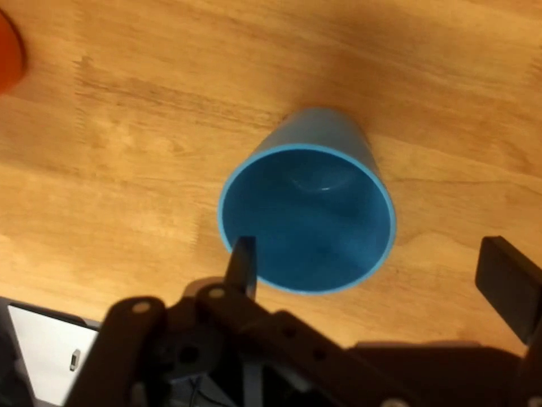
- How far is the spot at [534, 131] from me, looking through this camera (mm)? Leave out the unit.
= 221
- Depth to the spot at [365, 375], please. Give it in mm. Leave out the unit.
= 74
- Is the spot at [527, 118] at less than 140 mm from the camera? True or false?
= false
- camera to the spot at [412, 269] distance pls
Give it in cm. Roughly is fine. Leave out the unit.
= 28
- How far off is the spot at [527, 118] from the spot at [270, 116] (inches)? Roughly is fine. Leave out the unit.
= 6
